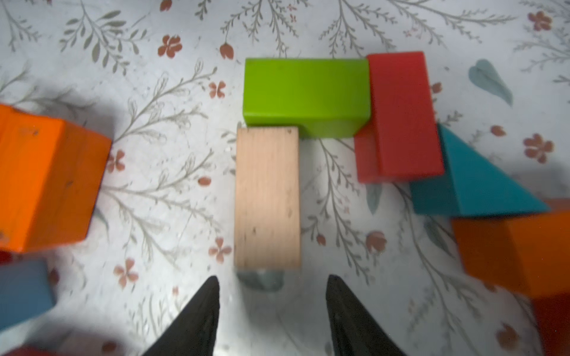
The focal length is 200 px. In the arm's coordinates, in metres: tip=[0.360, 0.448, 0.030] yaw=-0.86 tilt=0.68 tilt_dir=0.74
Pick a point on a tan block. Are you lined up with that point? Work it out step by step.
Tan block: at (266, 198)
Where the gripper would land if lowered straight down: (277, 279)
Offset right in the picture ≈ -0.005 m
Offset up in the picture ≈ 0.039 m
Picture right, in the arm's axes = (cos(yaw), sin(yaw)) = (cos(-0.86), sin(-0.86)) = (0.652, -0.758)
Picture up, in the arm's axes = (-sin(yaw), cos(yaw)) = (0.758, 0.652)
Move = offset right · picture right + offset up · picture up = -0.005 · (0.652, -0.758) + 0.039 · (0.758, 0.652) = (0.026, 0.029) m
Target = tip + move = (0.360, 0.448) + (0.026, 0.029) = (0.386, 0.477) m
Length of the move = √(0.026² + 0.029²) = 0.039 m
Lined up (within 0.02 m)? 0.039 ≥ 0.02, so no
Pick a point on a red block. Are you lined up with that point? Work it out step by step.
Red block: at (401, 113)
Where the gripper would land if lowered straight down: (277, 279)
Offset right in the picture ≈ 0.058 m
Offset up in the picture ≈ 0.075 m
Picture right, in the arm's axes = (cos(yaw), sin(yaw)) = (cos(-0.86), sin(-0.86)) = (0.652, -0.758)
Picture up, in the arm's axes = (-sin(yaw), cos(yaw)) = (0.758, 0.652)
Move = offset right · picture right + offset up · picture up = 0.058 · (0.652, -0.758) + 0.075 · (0.758, 0.652) = (0.095, 0.005) m
Target = tip + move = (0.360, 0.448) + (0.095, 0.005) = (0.455, 0.453) m
Length of the move = √(0.095² + 0.005²) = 0.095 m
Lined up (within 0.02 m)? 0.095 ≥ 0.02, so no
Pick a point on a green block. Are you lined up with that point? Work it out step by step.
Green block: at (305, 92)
Where the gripper would land if lowered straight down: (277, 279)
Offset right in the picture ≈ 0.014 m
Offset up in the picture ≈ 0.085 m
Picture right, in the arm's axes = (cos(yaw), sin(yaw)) = (cos(-0.86), sin(-0.86)) = (0.652, -0.758)
Picture up, in the arm's axes = (-sin(yaw), cos(yaw)) = (0.758, 0.652)
Move = offset right · picture right + offset up · picture up = 0.014 · (0.652, -0.758) + 0.085 · (0.758, 0.652) = (0.074, 0.045) m
Target = tip + move = (0.360, 0.448) + (0.074, 0.045) = (0.434, 0.493) m
Length of the move = √(0.074² + 0.045²) = 0.087 m
Lined up (within 0.02 m)? 0.087 ≥ 0.02, so no
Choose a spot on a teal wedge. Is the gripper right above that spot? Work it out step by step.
Teal wedge: at (481, 184)
Where the gripper would land if lowered straight down: (277, 279)
Offset right in the picture ≈ 0.090 m
Offset up in the picture ≈ 0.044 m
Picture right, in the arm's axes = (cos(yaw), sin(yaw)) = (cos(-0.86), sin(-0.86)) = (0.652, -0.758)
Picture up, in the arm's axes = (-sin(yaw), cos(yaw)) = (0.758, 0.652)
Move = offset right · picture right + offset up · picture up = 0.090 · (0.652, -0.758) + 0.044 · (0.758, 0.652) = (0.092, -0.040) m
Target = tip + move = (0.360, 0.448) + (0.092, -0.040) = (0.452, 0.408) m
Length of the move = √(0.092² + (-0.040)²) = 0.100 m
Lined up (within 0.02 m)? 0.100 ≥ 0.02, so no
